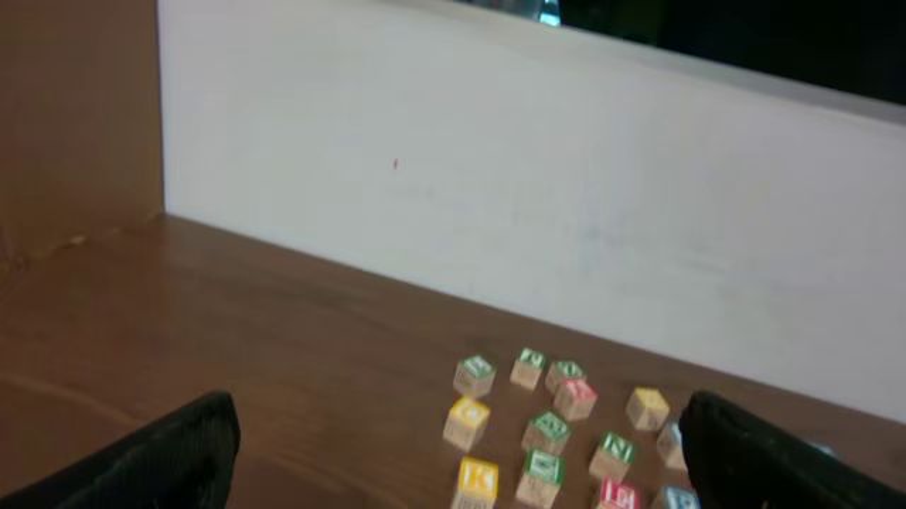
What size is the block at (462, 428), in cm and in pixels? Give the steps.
Real size: about 4.1 cm
Opposite edges: (455, 444), (476, 402)
Apparent size = sqrt((476 - 455)^2 + (444 - 402)^2) = 47 px
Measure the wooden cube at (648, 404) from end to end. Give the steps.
Real size: about 4.3 cm
Opposite edges: (648, 389), (648, 430)
Apparent size = 430 - 389 = 41 px
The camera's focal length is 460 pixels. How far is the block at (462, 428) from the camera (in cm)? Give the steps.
Distance = focal length * real size / apparent size = 460 * 4.1 / 47 = 40.1 cm
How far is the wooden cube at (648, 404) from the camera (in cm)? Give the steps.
Distance = focal length * real size / apparent size = 460 * 4.3 / 41 = 48.2 cm
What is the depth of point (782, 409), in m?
0.592
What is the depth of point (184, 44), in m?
0.615
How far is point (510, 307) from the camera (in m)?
0.670
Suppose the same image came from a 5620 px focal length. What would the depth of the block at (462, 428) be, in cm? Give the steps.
Distance = focal length * real size / apparent size = 5620 * 4.1 / 47 = 490.3 cm
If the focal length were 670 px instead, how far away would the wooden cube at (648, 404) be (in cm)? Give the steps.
Distance = focal length * real size / apparent size = 670 * 4.3 / 41 = 70.3 cm
